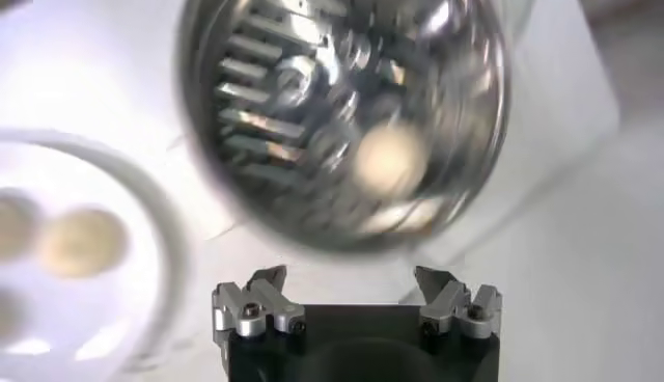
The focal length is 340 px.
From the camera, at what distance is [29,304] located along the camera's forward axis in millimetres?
415

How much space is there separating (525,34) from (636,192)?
1.193 feet

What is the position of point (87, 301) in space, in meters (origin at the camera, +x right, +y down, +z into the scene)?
(-0.319, 0.140, 0.432)

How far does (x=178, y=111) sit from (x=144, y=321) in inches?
11.16

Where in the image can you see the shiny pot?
(342, 114)

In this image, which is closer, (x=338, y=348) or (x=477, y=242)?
(x=338, y=348)

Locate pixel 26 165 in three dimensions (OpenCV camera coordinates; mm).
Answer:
(-371, -32, 404)

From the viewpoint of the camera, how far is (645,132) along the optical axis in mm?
556

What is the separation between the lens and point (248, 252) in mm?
480

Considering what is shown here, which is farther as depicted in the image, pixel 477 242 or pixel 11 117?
pixel 477 242

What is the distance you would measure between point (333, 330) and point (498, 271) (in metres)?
0.53

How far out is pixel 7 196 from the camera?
400mm

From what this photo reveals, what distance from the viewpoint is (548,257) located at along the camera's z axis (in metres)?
0.61

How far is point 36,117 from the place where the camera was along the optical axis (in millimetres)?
410

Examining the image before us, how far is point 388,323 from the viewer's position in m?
0.15

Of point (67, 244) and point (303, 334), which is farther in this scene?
point (67, 244)

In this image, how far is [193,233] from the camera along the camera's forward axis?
0.46 m

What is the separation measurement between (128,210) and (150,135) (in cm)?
10.1
